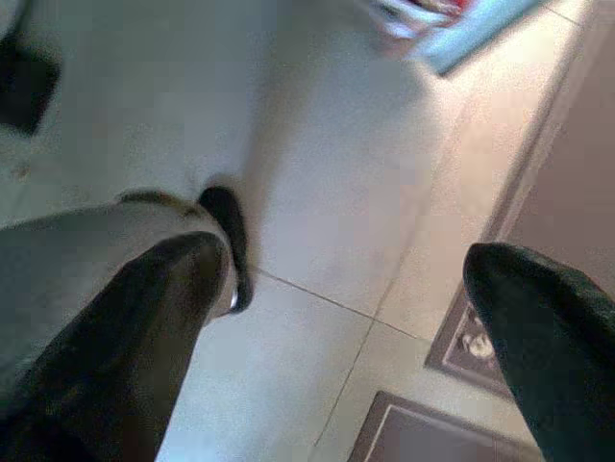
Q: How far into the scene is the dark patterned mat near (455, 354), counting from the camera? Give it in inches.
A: approximately 24.7 in
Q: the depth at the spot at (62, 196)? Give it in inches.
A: approximately 22.7 in
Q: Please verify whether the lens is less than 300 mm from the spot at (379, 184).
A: no
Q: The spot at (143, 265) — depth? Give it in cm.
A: approximately 7.6 cm
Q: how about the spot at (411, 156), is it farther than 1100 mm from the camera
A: no
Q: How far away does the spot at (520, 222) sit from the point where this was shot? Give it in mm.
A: approximately 613 mm
